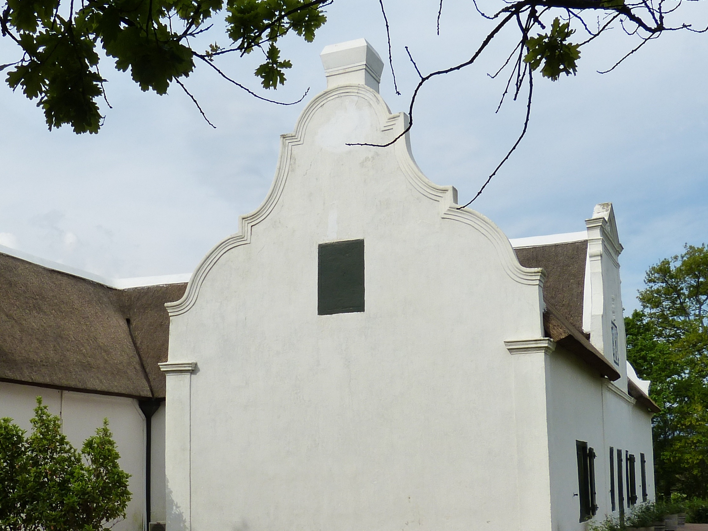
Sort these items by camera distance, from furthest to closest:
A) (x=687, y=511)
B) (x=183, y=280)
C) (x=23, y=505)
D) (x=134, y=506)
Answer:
(x=687, y=511), (x=183, y=280), (x=134, y=506), (x=23, y=505)

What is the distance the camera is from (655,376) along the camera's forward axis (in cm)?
4285

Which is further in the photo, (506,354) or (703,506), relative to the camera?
(703,506)

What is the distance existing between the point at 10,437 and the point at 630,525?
569 inches

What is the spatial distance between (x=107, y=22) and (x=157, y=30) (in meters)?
0.27

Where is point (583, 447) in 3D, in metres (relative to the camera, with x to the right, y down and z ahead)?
(4.46, 3.58, 17.69)

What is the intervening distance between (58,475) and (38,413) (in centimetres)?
128

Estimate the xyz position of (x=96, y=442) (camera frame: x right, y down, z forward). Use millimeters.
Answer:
(-4263, 2922, 14266)

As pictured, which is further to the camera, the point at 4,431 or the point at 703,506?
the point at 703,506

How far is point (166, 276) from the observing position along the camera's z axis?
2735 cm

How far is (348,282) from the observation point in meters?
15.9

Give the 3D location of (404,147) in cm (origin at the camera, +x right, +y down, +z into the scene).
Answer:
(85, -203, 1600)

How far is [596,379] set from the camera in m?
20.2

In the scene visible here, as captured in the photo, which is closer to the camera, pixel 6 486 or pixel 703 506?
pixel 6 486

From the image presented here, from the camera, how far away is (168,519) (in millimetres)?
15850

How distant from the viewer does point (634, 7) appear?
13.5 feet

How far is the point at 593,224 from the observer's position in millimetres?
22315

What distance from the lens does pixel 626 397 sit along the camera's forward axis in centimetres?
2500

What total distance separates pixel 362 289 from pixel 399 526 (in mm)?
4107

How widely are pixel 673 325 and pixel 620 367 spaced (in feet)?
60.4

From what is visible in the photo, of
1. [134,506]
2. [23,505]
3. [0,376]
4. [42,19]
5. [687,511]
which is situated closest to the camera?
[42,19]

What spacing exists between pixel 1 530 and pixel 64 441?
1.85 m

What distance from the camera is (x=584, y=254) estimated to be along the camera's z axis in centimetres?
2273
